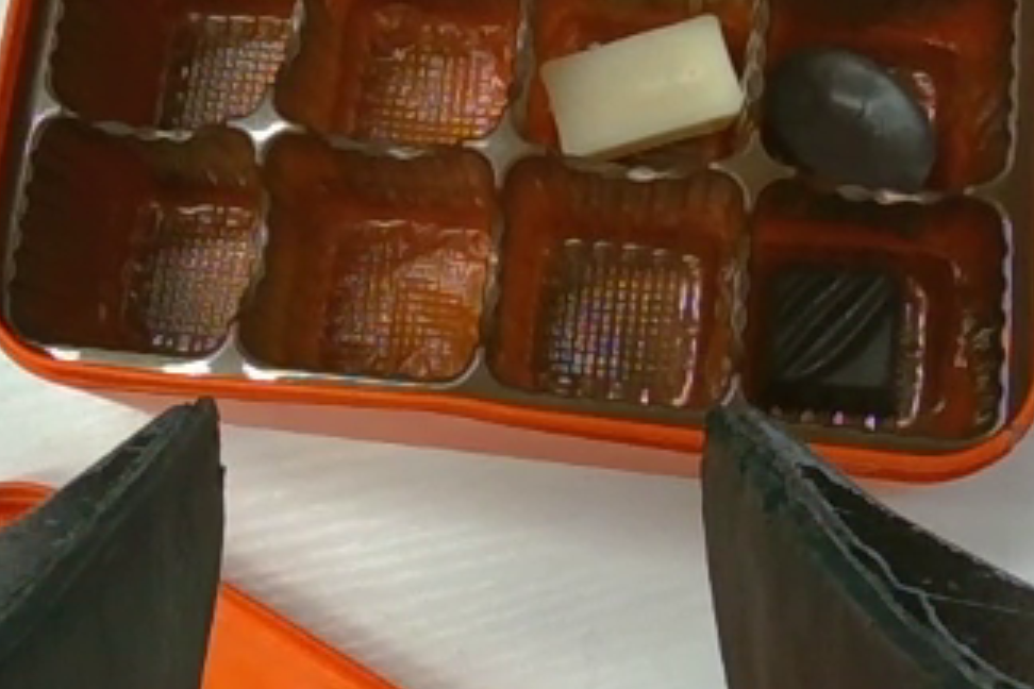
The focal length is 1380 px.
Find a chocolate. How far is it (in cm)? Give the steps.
Position in the image: (850, 129)
Edges: (763, 107), (934, 128)
Size in pixels = √((934 - 763)² + (128 - 107)²) = 172 px
Actual size ≈ 3.2 cm
Depth = focal length × actual size / size in pixels = 1380 × 3.2 / 172 = 25.7 cm
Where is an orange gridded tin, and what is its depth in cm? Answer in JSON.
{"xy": [295, 221], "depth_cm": 26.3}
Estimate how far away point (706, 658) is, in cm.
26.6
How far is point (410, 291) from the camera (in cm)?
28.1
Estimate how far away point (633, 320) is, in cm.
27.5
